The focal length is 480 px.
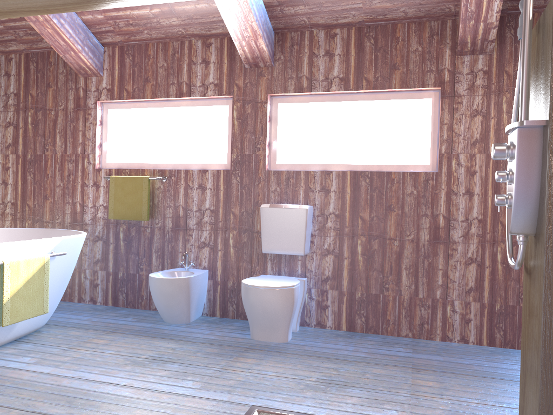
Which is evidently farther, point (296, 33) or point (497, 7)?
point (296, 33)

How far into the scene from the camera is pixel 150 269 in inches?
156

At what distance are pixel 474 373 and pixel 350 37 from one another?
93.4 inches

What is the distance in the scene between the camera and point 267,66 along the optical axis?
3659mm

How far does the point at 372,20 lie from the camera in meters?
3.39

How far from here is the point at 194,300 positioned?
11.7 feet

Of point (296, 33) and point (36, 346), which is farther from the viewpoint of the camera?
point (296, 33)

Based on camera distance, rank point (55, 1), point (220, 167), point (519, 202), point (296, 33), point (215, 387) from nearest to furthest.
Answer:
1. point (519, 202)
2. point (215, 387)
3. point (55, 1)
4. point (296, 33)
5. point (220, 167)

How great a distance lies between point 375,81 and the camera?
343 cm

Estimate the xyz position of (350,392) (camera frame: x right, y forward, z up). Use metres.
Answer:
(0.37, 2.35, -0.91)

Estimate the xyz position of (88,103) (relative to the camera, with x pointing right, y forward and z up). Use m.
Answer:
(-1.62, 4.15, 0.90)

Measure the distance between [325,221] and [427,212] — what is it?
0.73 meters

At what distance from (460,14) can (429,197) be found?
1.19 metres

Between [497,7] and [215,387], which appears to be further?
[497,7]

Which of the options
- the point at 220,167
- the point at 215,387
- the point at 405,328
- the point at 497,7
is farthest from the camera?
the point at 220,167

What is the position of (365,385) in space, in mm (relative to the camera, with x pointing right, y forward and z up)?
(458, 2451, -908)

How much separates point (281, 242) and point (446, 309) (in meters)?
1.23

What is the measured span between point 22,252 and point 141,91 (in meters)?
1.77

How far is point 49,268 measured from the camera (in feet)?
10.0

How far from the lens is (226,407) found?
2.13m

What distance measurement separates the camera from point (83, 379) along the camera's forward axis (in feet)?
7.93

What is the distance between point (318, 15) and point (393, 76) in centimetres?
69

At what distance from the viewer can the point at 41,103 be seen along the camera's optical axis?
14.1 ft
